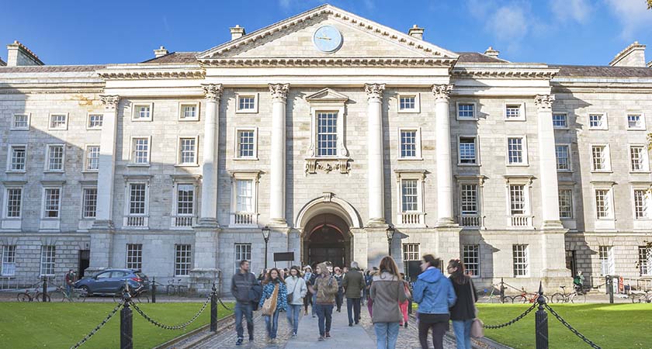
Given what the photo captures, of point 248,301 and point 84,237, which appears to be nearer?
point 248,301

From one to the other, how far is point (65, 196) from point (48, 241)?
3166 millimetres

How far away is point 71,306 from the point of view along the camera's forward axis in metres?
24.7

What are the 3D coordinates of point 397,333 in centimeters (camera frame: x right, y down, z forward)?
(137, 309, 1147)

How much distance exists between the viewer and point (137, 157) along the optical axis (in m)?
38.8

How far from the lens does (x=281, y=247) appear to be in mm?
35344

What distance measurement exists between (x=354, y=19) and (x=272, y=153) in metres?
9.92

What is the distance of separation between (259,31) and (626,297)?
89.0ft

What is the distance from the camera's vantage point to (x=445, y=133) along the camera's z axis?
36875 millimetres

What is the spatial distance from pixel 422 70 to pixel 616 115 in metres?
14.6

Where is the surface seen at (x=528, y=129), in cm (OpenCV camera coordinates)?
(1326, -293, 3888)

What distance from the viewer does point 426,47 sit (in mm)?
37312

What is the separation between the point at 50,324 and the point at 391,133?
958 inches

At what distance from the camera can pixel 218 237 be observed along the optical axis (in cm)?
3616

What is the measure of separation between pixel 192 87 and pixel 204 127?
291 centimetres

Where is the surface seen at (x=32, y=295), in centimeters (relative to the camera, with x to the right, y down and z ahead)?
(-1533, 631, 3100)

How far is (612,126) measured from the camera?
40.7 meters

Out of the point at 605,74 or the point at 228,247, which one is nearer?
the point at 228,247

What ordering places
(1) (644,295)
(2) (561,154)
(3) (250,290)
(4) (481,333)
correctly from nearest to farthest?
(4) (481,333) → (3) (250,290) → (1) (644,295) → (2) (561,154)

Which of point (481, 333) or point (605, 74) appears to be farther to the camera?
point (605, 74)

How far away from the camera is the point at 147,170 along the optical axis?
38.3m

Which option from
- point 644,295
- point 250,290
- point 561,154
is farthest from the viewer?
point 561,154

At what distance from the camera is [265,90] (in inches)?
1494
